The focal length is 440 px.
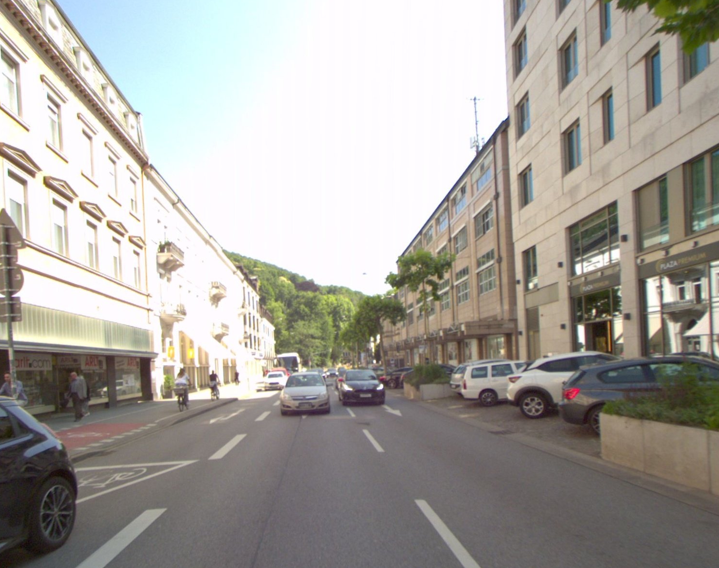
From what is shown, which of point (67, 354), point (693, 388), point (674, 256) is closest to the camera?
point (693, 388)

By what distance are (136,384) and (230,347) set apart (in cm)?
2366

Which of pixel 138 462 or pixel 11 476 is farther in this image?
pixel 138 462

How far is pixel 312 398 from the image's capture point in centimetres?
1402

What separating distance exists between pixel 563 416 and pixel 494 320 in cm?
2573

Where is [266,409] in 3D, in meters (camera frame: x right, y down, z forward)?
(-4.02, 5.33, 17.86)

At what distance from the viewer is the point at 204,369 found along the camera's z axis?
122ft

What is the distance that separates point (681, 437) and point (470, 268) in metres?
33.5

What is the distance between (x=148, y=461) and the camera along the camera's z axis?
8093 millimetres

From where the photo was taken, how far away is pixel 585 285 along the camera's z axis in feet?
76.8

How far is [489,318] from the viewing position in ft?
113

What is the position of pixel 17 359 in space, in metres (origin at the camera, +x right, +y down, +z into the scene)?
(-11.48, 2.44, 13.40)

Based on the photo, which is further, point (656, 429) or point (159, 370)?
point (159, 370)

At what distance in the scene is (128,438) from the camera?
1116 centimetres

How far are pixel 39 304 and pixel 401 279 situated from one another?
15141 millimetres

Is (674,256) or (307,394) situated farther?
(674,256)

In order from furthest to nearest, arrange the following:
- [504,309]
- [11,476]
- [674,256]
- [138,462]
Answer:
[504,309]
[674,256]
[138,462]
[11,476]

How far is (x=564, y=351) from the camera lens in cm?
2467

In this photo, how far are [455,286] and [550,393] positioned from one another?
31.5m

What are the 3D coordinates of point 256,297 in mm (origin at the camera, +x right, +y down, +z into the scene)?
(-18043, 2455, 75776)

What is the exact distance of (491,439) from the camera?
9.76 metres

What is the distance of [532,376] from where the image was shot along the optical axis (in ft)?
38.8

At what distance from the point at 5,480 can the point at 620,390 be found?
30.9 ft
